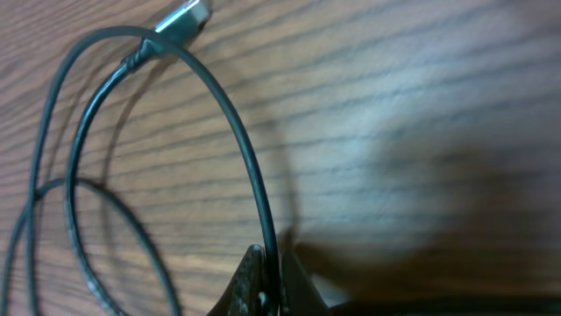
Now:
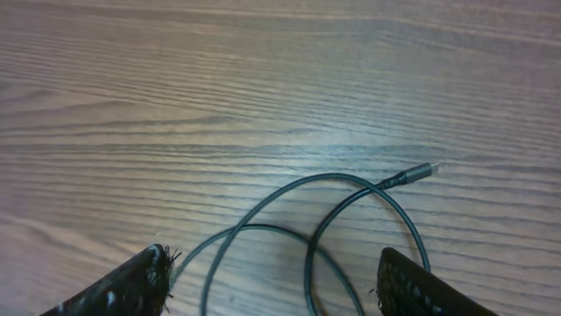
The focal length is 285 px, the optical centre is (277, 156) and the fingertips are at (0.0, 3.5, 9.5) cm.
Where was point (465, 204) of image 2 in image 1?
[272, 53]
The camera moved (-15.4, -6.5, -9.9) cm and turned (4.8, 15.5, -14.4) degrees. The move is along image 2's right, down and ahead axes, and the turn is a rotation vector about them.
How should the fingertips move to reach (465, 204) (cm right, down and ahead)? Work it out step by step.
Same point in image 1: (272, 53)
Lens distortion: small
With the camera's turn undone = (272, 53) rotated by (-4.8, -15.5, 14.4) degrees = (218, 69)
Parallax in x = 218 - 465 = -247 px
Pixels from centre = 218 - 277 = -59 px
Depth = (focal length * move right - pixels from centre * move ahead) / parallax = (285 * (-15.4) - (-59) * (-9.9)) / (-247) = (-4389 - 584.1) / (-247) = -4973.1 / (-247) = 20.1 cm
Right of the camera = (x - centre x) * depth / focal length = (465 - 277) * 20.1 / 285 = 13.3 cm
Down from the camera = (y - centre y) * depth / focal length = (204 - 156) * 20.1 / 285 = 3.4 cm
Offset = (right, down, depth) - fingertips = (13.3, 3.4, 20.1) - (0.0, 3.5, 9.5) = (13.3, -0.1, 10.6) cm
Would closing now pinch that exact spot? no
